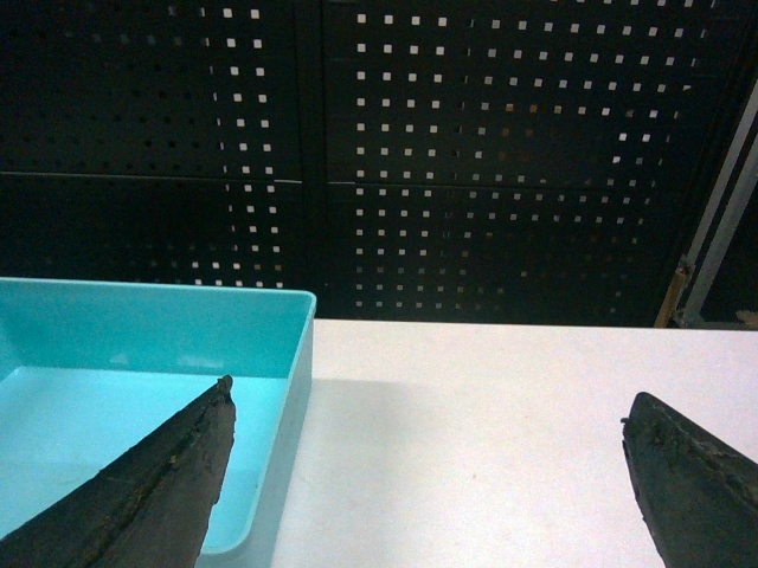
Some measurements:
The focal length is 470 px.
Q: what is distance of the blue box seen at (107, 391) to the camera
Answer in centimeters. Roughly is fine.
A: 45 cm
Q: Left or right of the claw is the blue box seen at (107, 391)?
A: left
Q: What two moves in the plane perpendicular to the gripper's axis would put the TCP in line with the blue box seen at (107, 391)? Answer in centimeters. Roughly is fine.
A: left by 28 cm / down by 23 cm
